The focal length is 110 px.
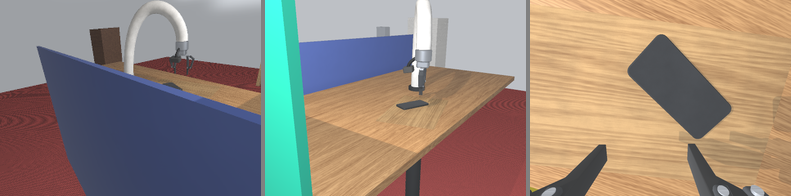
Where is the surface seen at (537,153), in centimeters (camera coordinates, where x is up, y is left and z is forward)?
(-8.5, 18.9, 17.2)

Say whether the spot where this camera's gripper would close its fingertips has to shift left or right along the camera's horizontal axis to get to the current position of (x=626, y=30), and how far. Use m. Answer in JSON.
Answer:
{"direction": "left", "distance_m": 0.033}

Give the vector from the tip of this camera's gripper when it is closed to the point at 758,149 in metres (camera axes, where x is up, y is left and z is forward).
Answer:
(-0.035, -0.161, 0.082)

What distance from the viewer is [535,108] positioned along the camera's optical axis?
16.0 centimetres

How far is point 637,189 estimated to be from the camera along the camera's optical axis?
0.18 metres

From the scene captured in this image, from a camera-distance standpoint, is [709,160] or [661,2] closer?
[661,2]

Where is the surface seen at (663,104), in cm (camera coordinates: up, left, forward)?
(-0.9, -0.5, 15.1)

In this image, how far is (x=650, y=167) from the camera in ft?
0.58

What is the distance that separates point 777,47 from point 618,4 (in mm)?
212

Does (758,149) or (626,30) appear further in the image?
(758,149)

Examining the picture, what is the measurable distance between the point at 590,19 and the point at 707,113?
0.19 metres

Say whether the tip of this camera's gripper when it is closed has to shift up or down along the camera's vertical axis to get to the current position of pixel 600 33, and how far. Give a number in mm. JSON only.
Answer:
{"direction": "up", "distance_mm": 126}

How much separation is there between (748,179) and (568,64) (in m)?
0.32

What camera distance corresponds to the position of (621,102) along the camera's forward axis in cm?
15.9

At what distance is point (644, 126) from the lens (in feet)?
0.54

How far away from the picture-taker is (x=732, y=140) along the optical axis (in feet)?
0.56

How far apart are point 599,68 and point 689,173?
0.680 feet

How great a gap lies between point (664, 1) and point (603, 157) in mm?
179

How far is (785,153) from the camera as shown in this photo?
6.85 inches

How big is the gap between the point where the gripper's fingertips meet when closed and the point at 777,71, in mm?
198

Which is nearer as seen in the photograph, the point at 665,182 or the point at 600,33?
the point at 600,33

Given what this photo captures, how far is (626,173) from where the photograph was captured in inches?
7.03

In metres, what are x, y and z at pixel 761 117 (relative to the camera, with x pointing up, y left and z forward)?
(-0.029, -0.146, 0.164)

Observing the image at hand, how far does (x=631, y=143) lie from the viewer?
0.557ft

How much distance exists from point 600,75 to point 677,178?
0.639ft
